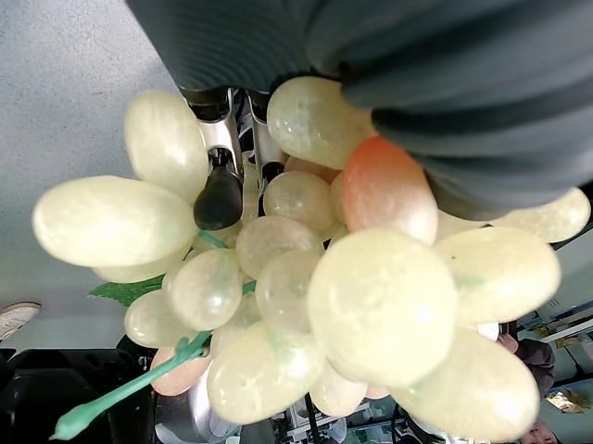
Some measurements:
<question>What's the depth of point (391, 163) in this frame, in inches?</question>
<answer>Approx. 2.8 inches</answer>
<question>From the camera's point of view, is point (337, 71) more than 2 inches away?</question>
<answer>Yep</answer>
<question>Tell me the distance between the camera and point (39, 173). I need it in inches.</question>
<answer>Approx. 30.8 inches</answer>
<question>depth from camera for point (433, 393)
I need it in inches.</question>
<answer>Approx. 2.7 inches</answer>
